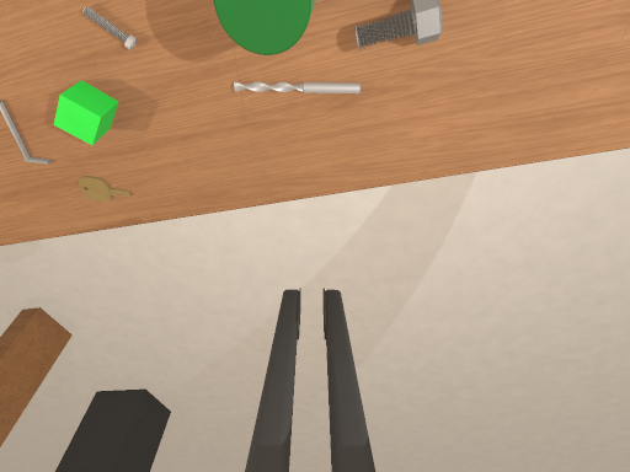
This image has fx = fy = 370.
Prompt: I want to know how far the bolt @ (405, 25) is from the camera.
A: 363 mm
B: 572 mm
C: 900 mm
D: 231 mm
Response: D

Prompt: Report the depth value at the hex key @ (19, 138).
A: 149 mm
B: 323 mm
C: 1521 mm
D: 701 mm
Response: B

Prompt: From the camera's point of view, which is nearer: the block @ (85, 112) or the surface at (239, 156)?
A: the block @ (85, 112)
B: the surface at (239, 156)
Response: A

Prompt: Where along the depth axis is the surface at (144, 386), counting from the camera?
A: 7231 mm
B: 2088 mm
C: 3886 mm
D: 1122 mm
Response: B

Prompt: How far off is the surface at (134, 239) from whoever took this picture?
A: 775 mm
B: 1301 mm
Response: B

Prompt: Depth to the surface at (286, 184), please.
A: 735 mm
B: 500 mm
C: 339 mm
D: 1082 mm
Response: C

